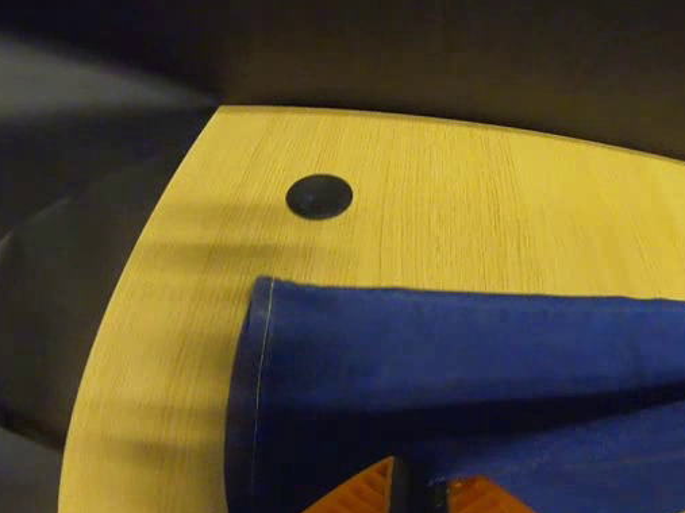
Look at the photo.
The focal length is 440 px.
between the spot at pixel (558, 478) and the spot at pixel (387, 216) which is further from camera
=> spot at pixel (387, 216)
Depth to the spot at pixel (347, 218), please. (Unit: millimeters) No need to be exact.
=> 310
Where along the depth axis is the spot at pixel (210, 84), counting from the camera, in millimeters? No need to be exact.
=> 369
